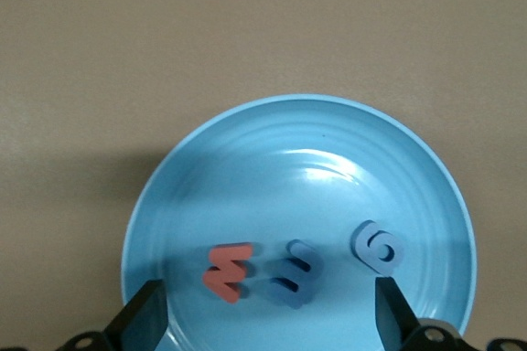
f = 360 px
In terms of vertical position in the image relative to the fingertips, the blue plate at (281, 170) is further up.
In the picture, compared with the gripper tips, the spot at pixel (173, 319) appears lower.
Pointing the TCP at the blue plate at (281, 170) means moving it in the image up.
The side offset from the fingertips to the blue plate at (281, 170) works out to 3 millimeters right.
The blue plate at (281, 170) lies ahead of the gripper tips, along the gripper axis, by 52 millimeters.
